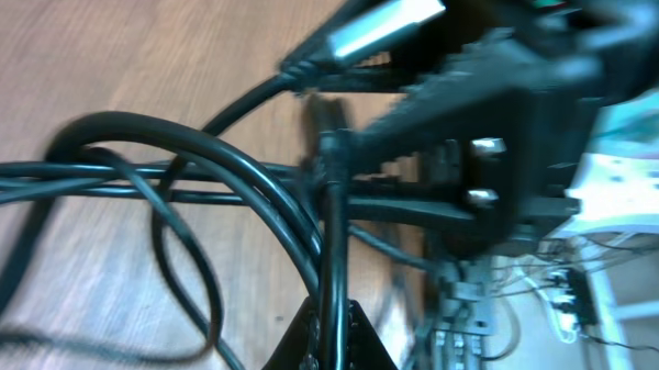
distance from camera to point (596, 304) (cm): 136
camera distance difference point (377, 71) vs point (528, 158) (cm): 8
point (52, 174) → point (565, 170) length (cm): 16
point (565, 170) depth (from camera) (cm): 12
